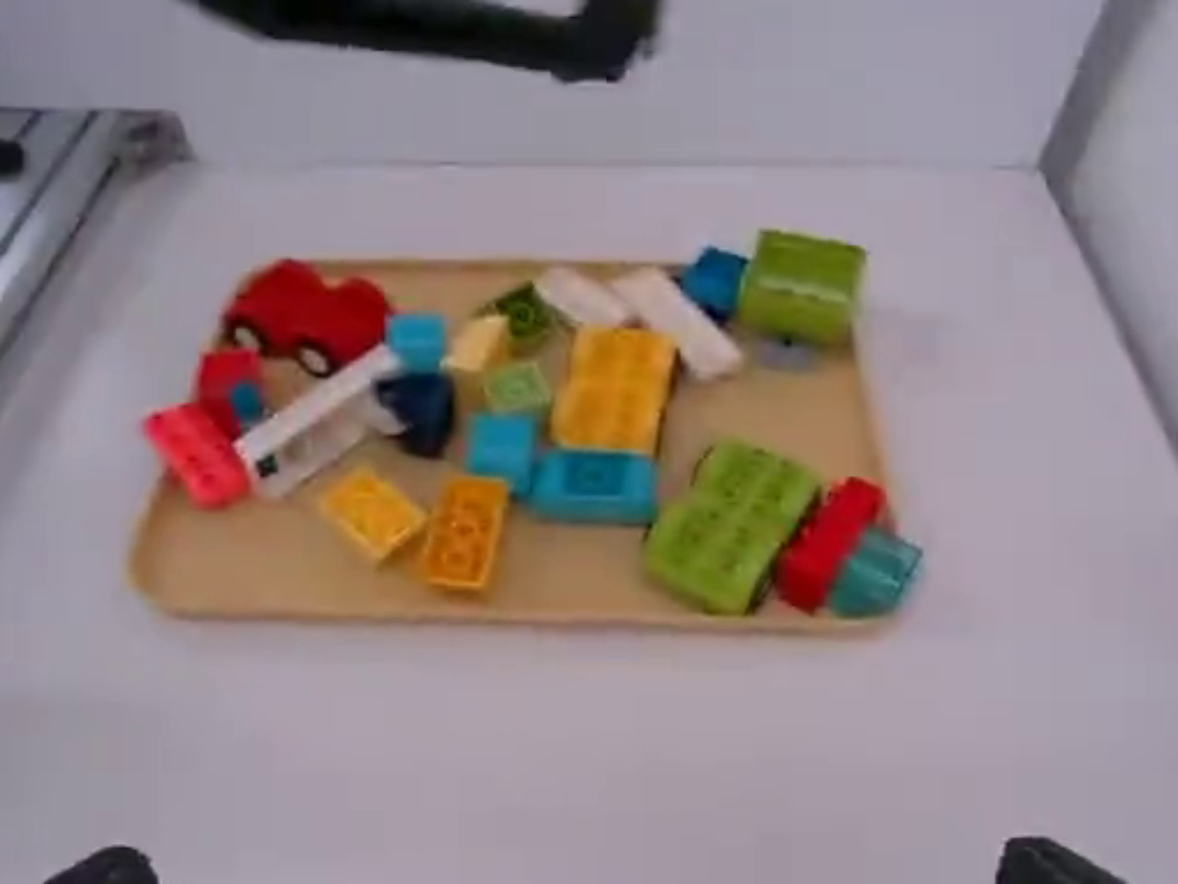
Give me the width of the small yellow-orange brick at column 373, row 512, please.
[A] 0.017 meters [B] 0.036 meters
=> [B]
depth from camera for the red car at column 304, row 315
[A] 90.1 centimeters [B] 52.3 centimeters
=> [B]
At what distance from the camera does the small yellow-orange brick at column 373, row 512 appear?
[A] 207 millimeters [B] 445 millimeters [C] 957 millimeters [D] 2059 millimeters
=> [B]
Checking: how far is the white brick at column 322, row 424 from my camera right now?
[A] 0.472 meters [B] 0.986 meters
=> [A]
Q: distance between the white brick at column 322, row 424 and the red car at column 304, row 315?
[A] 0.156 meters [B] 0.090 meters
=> [B]
